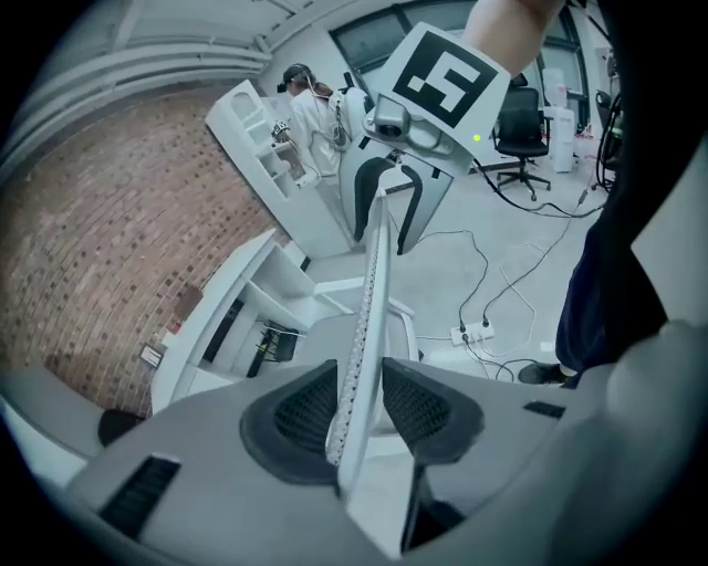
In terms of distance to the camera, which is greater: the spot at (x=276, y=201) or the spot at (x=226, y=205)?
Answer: The spot at (x=276, y=201).
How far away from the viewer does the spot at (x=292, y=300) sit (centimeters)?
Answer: 142.5 cm.
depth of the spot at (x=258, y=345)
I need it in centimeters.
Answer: 124.5 cm.
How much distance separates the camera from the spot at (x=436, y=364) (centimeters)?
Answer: 72.8 cm.
